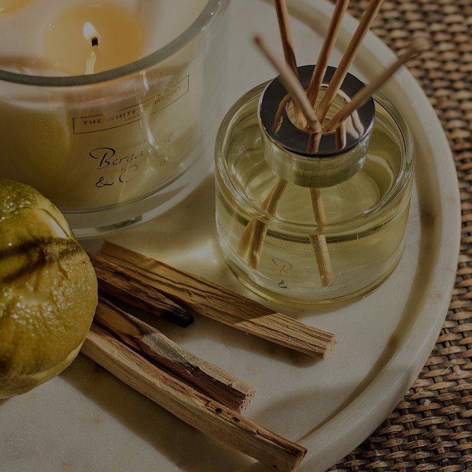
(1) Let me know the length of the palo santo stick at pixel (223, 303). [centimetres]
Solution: 9.6 cm
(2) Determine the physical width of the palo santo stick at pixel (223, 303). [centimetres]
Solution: 1.2 cm
